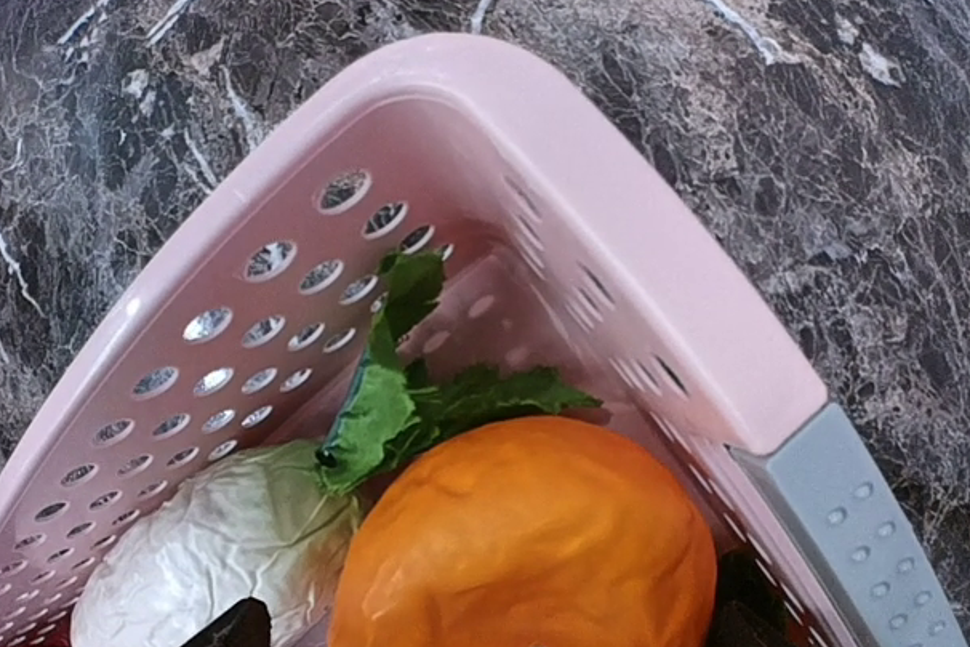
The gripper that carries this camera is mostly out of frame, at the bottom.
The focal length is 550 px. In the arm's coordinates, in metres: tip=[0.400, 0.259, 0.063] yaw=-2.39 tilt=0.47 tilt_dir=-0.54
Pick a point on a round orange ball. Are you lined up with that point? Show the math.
Round orange ball: pixel (522, 586)
Spot straight below the gripper: (491, 639)
Error right in the image ~ 0.007 m
Error up in the image ~ 0.016 m
Image right, in the arm's axes = (cos(yaw), sin(yaw)) = (cos(-2.39), sin(-2.39)) = (-0.731, -0.683)
Image up, in the arm's axes = (-sin(yaw), cos(yaw)) = (0.683, -0.731)
Move = error right * image right + error up * image up = 0.007 * (-0.731, -0.683) + 0.016 * (0.683, -0.731) = (0.006, -0.016) m
Target = tip + move = (0.400, 0.259) + (0.006, -0.016) = (0.406, 0.243) m
Distance to move = sqrt(0.006**2 + (-0.016)**2) = 0.017 m
Lined up (within 0.02 m)? 0.017 < 0.02, so yes
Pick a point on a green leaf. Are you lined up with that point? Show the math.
Green leaf: pixel (394, 402)
Spot straight below the gripper: (491, 639)
Error right in the image ~ -0.021 m
Error up in the image ~ 0.043 m
Image right, in the arm's axes = (cos(yaw), sin(yaw)) = (cos(-2.39), sin(-2.39)) = (-0.731, -0.683)
Image up, in the arm's axes = (-sin(yaw), cos(yaw)) = (0.683, -0.731)
Move = error right * image right + error up * image up = -0.021 * (-0.731, -0.683) + 0.043 * (0.683, -0.731) = (0.045, -0.017) m
Target = tip + move = (0.400, 0.259) + (0.045, -0.017) = (0.445, 0.242) m
Distance to move = sqrt(0.045**2 + (-0.017)**2) = 0.048 m
Lined up (within 0.02 m)? 0.048 >= 0.02, so no
